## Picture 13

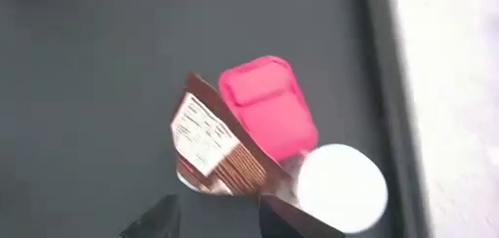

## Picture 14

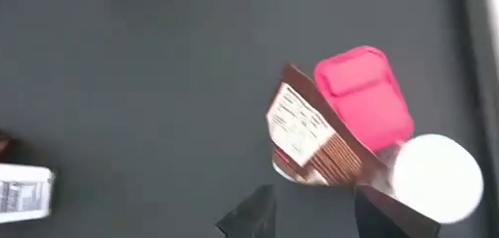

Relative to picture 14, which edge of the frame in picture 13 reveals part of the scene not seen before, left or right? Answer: Right.
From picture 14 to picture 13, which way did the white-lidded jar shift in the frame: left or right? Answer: Left.
